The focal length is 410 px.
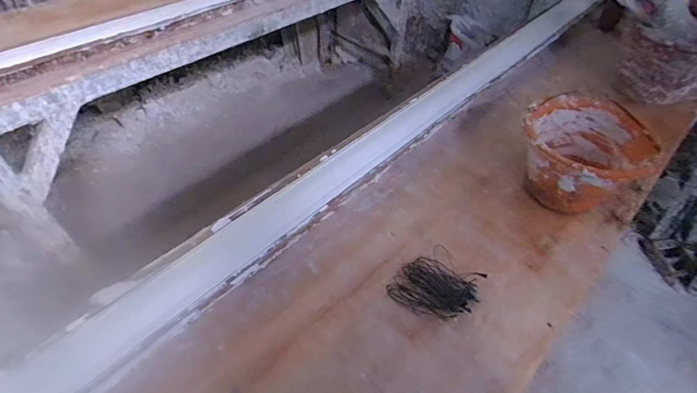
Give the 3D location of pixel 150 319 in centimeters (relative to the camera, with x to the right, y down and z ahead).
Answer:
(-31.3, 19.4, 64.5)

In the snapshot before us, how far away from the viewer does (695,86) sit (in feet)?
3.547

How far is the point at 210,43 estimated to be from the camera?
1.459 metres

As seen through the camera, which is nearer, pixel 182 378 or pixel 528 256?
pixel 182 378

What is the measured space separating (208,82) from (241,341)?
2.263 meters

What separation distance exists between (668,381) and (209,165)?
7.592 ft

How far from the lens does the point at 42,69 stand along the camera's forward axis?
3.794ft

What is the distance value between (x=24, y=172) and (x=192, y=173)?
3.877ft

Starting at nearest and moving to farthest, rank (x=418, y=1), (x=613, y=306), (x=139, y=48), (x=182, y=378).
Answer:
1. (x=182, y=378)
2. (x=139, y=48)
3. (x=613, y=306)
4. (x=418, y=1)

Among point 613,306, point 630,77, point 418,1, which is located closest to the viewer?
point 630,77

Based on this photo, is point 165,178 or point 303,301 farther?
point 165,178

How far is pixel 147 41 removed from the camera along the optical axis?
1.328 metres

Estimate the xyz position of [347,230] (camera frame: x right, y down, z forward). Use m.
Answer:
(-0.002, 0.070, 0.829)

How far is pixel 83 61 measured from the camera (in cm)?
121.2

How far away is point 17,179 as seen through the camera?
1209mm

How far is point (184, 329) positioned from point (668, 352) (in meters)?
1.582

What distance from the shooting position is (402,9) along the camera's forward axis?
2182 mm

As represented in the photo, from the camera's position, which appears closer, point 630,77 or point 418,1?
point 630,77

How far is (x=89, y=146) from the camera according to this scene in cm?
211.8

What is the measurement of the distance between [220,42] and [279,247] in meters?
1.035

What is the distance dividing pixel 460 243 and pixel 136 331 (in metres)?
0.592

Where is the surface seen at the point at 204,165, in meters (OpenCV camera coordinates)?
(-0.856, -0.184, 2.422)

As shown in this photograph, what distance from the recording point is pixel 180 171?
7.753 ft
